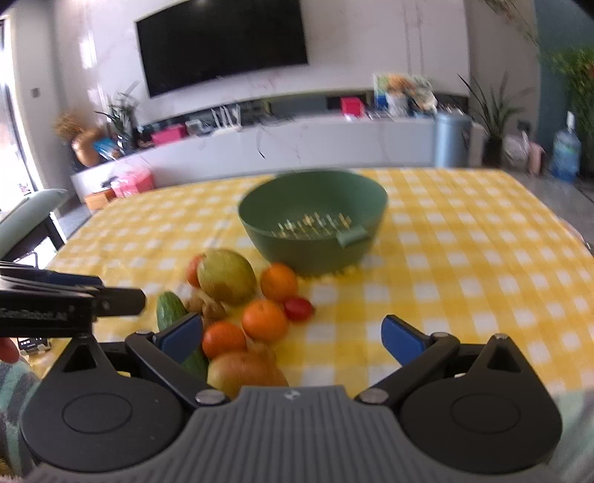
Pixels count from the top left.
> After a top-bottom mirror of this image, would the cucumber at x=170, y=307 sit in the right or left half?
left
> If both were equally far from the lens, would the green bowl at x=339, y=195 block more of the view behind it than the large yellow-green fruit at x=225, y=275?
yes
